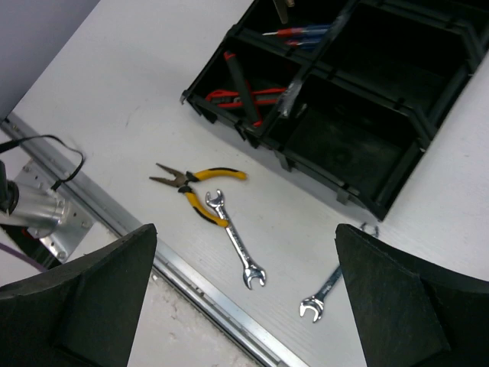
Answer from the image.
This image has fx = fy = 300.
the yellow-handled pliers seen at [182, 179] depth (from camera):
46.3 cm
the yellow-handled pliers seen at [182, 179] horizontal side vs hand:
Left
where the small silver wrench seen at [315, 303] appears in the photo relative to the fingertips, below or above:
Below
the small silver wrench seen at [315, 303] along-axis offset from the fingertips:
5.9 cm
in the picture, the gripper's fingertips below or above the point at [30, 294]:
Above
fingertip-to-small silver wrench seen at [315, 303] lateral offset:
Right 8.7 cm
